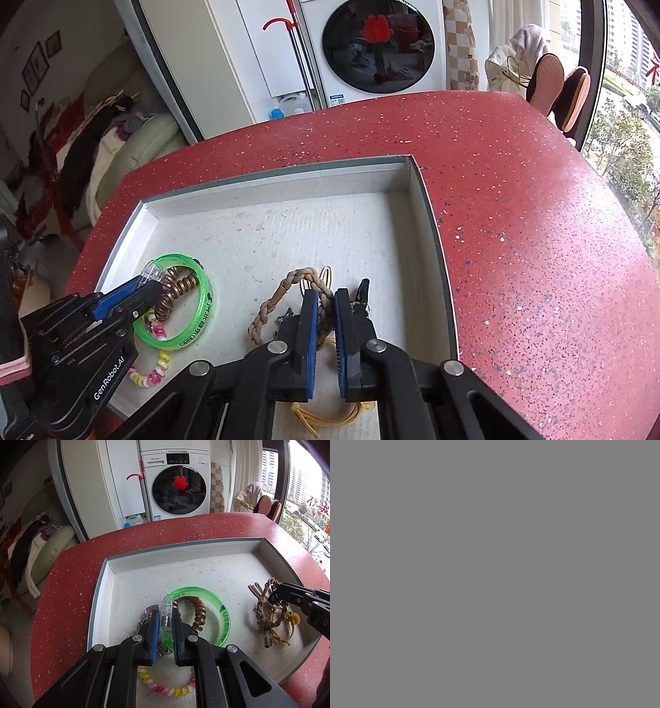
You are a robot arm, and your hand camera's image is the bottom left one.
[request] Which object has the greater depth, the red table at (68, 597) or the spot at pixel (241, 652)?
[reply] red table at (68, 597)
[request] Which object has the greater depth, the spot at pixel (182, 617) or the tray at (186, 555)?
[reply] tray at (186, 555)
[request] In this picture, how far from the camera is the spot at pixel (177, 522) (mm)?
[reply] 303
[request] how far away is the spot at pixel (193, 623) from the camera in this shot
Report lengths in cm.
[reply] 12.5
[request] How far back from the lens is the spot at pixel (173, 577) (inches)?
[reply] 7.1
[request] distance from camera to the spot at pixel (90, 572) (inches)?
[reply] 8.4
